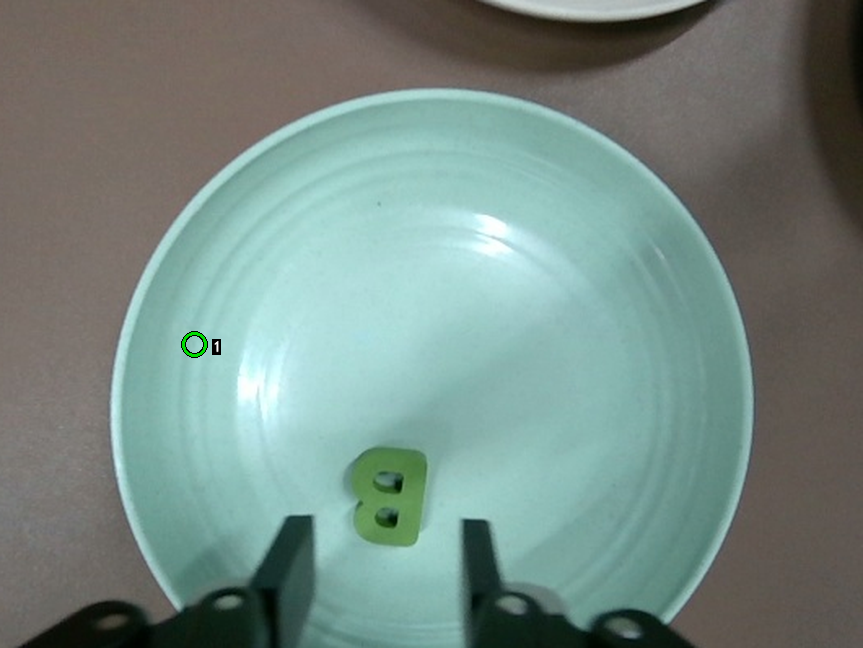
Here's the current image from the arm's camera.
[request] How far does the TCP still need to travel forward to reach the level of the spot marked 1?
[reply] ~4.1 centimeters
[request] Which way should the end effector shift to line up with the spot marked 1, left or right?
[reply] left
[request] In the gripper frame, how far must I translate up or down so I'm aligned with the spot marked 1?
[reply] 5.5 centimeters up
